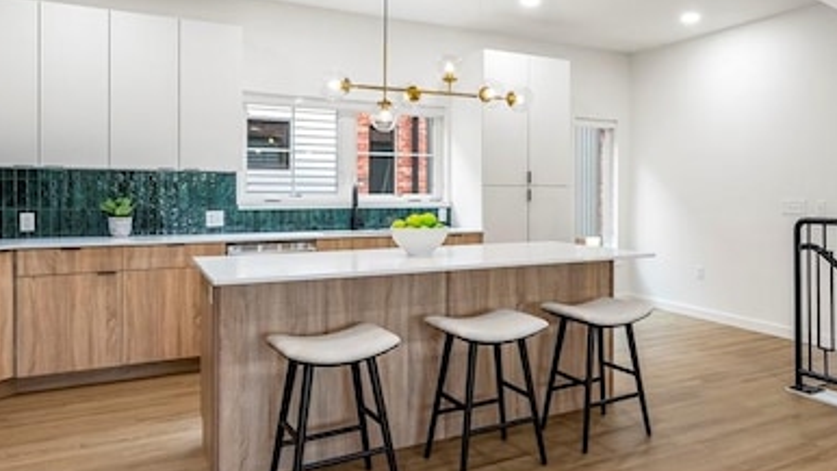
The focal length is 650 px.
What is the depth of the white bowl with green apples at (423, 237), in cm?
327.5
